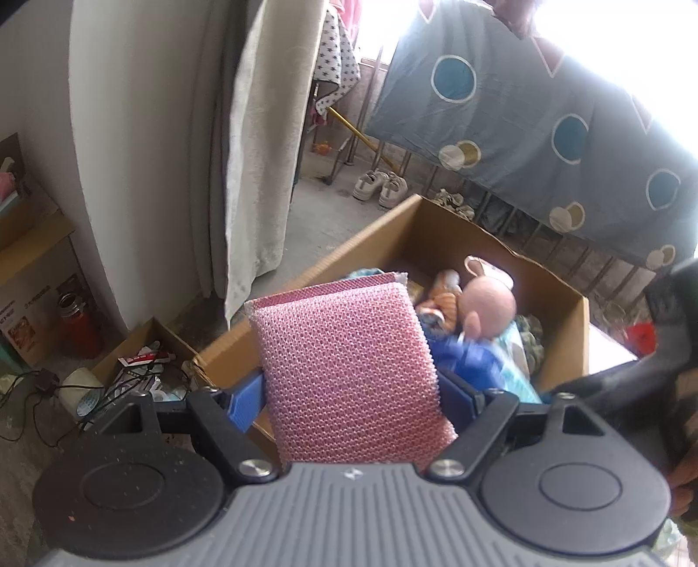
Depth estimate for the point at (542,374), please. Use inches. Round it. Just the number.
14
Could you estimate how far the point at (482,144) is from the camera? Use inches. Round it. Just the number.
47
From where the camera is, is the point at (80,245) the more distant one compared to the point at (443,160)? True or false?
false
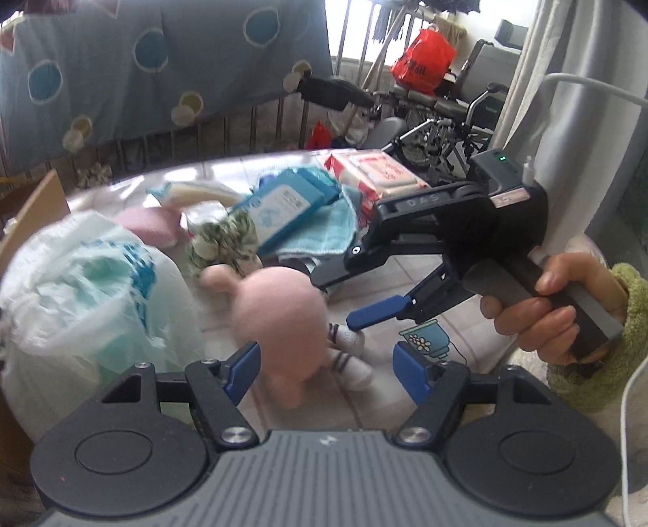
Depth estimate for the point at (222,202), please. Use inches. Round it. Just the number.
13
Could you estimate how far the point at (388,87) is from the camera? Use inches. Round it. Just the number.
60
From where the camera is, is the point at (372,54) the more distant one compared to the point at (425,41)? True or false?
true
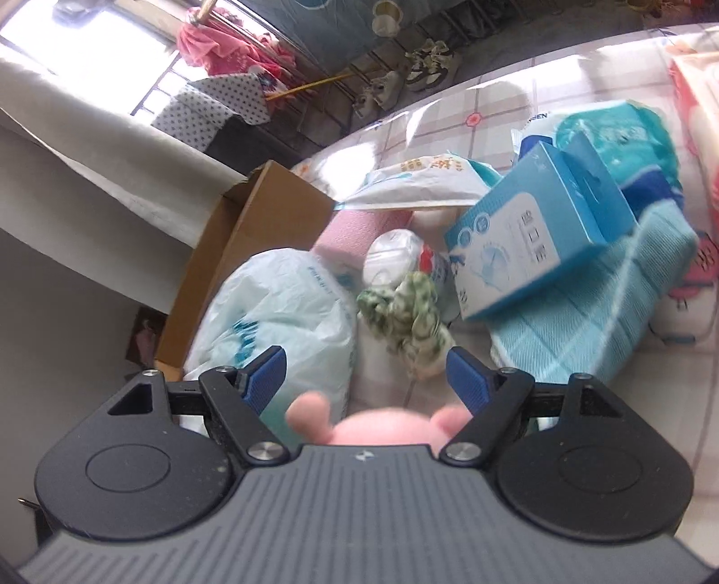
Depth estimate for the point at (254,222), please. Use inches. Round it. Just the number.
17
Could you estimate how far the point at (274,422) is from the camera? Use inches. Round it. Just the number.
9
From where the camera is, is the point at (557,169) the more distant one compared to the point at (218,95)? True or false?
false
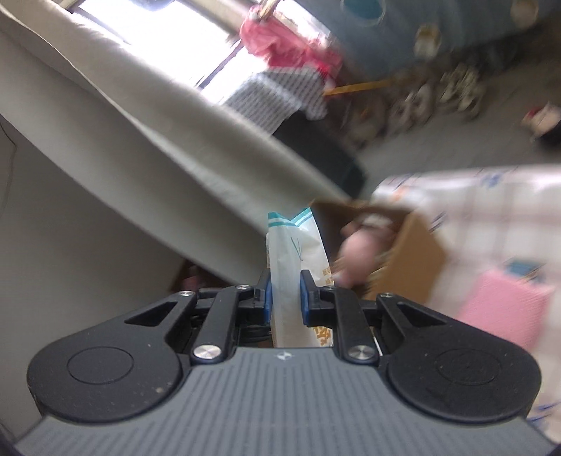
Depth estimate for the point at (432,160), please. Use inches. Round it. Just the number.
41
Could you estimate how far the point at (90,184) is from the camera? Use inches. Round it. Just the number.
30
From where the camera is, is the point at (380,127) the more distant one compared to the point at (308,62)? True or false?
false
